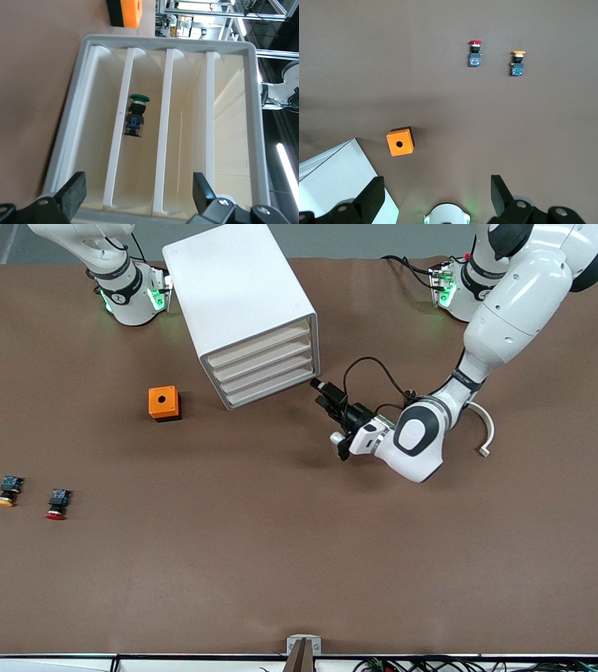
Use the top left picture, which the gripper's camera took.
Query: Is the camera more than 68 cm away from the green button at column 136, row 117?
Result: No
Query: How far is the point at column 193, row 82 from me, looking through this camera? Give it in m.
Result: About 0.389 m
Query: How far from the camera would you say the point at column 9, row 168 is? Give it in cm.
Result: About 19.2 cm
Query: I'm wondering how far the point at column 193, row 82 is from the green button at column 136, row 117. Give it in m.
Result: About 0.153 m
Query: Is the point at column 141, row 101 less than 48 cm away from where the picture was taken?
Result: Yes
